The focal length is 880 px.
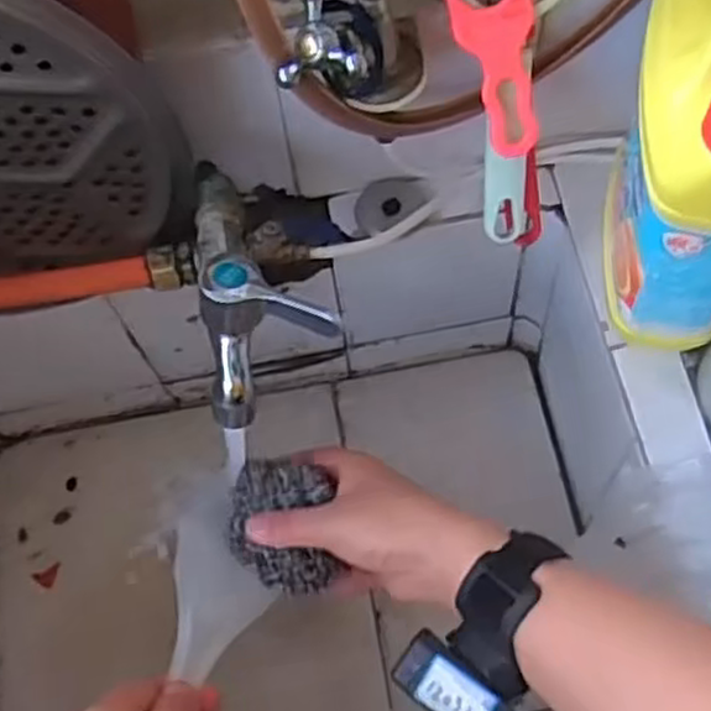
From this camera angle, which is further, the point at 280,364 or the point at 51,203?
the point at 280,364

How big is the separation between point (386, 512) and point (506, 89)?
0.757ft

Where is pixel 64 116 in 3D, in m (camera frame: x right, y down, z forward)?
(-0.139, -0.114, 0.432)

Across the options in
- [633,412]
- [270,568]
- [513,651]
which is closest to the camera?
[513,651]

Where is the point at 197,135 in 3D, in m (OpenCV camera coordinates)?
(-0.093, -0.130, 0.528)

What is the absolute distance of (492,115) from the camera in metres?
0.475

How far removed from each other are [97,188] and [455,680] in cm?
31.4

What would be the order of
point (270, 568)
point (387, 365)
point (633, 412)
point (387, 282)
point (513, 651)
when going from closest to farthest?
point (513, 651) → point (270, 568) → point (633, 412) → point (387, 282) → point (387, 365)

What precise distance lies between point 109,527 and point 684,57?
0.569 meters

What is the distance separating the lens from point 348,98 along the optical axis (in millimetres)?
451

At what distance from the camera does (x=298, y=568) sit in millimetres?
473

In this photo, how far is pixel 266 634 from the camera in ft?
2.236

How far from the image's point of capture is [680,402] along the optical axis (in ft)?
1.730

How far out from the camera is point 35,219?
49.8 cm

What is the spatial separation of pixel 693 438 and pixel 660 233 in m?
0.154

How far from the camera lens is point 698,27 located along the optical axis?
38.5cm

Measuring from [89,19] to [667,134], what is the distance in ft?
0.841

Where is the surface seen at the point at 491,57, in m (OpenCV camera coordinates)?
(0.070, -0.153, 0.458)

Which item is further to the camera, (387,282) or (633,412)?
(387,282)

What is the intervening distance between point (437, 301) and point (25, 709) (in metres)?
0.452

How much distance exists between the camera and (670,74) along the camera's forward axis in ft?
1.296

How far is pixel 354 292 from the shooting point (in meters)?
0.692

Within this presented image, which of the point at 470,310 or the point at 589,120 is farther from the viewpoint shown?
the point at 470,310
